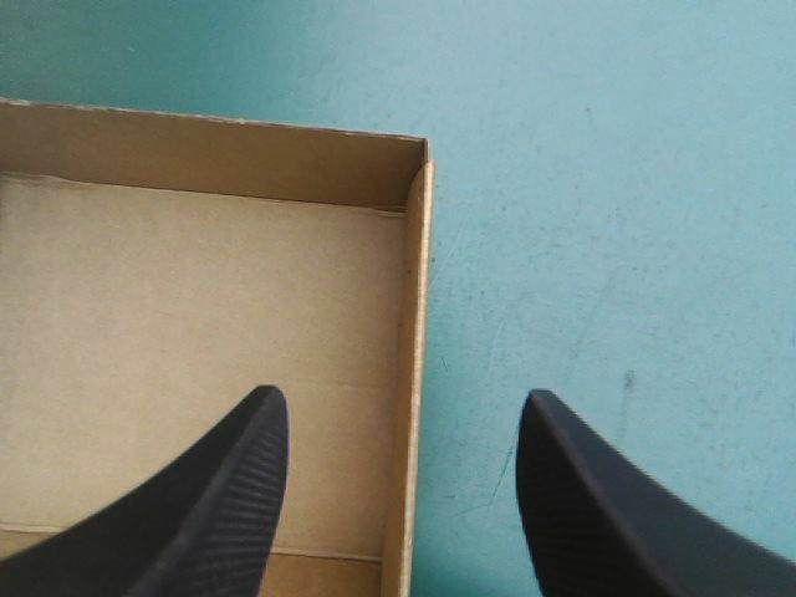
<question>Where does the box at 192,260 sit, left or right, with respect to the gripper?
(A) left
(B) right</question>
<answer>A</answer>
<question>How much more forward travel do the fingers need to be level with the box at 192,260?
(A) 18.3cm
(B) 12.6cm</question>
<answer>A</answer>
